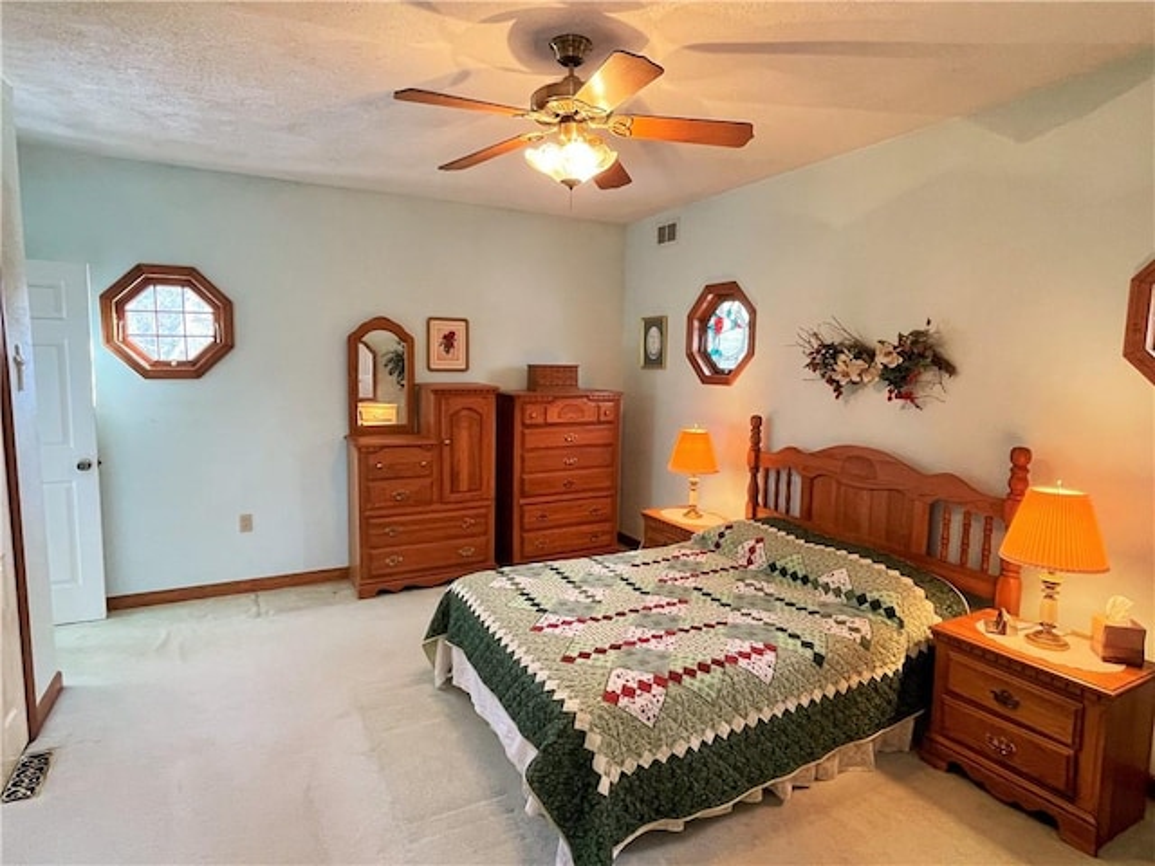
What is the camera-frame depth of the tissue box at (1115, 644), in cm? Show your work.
Edges: (1090, 640), (1145, 640)
Actual size across the line of sight ≈ 18.5 cm
Apparent size = 1145 - 1090 = 55 px
Focal length ≈ 660 px
Distance from the camera = focal length · actual size / apparent size = 660 · 18.5 / 55 = 222.0 cm
